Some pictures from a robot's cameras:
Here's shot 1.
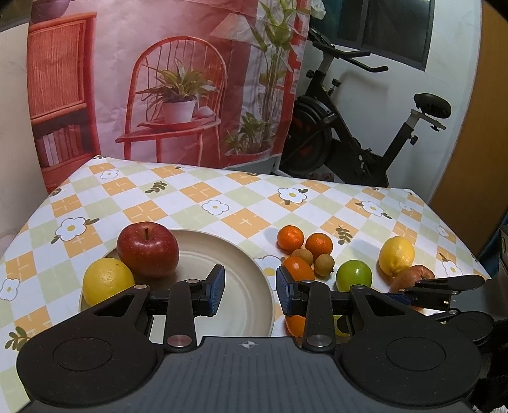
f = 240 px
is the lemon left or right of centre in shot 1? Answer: Left.
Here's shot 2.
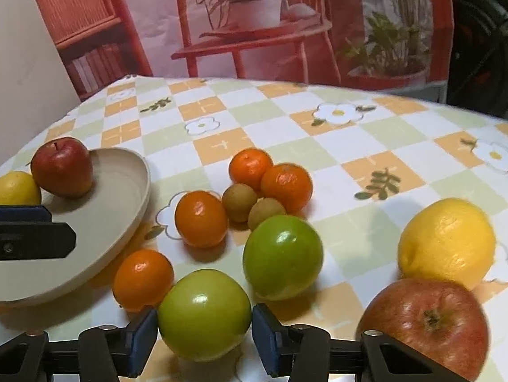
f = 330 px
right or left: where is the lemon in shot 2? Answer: Right.
